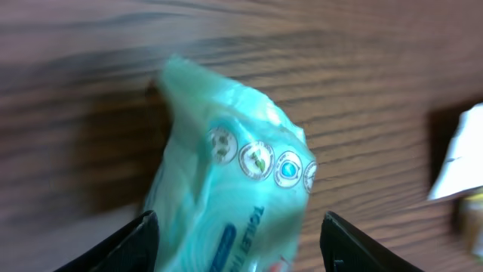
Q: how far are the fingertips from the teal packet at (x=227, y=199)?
Around 2.2 centimeters.
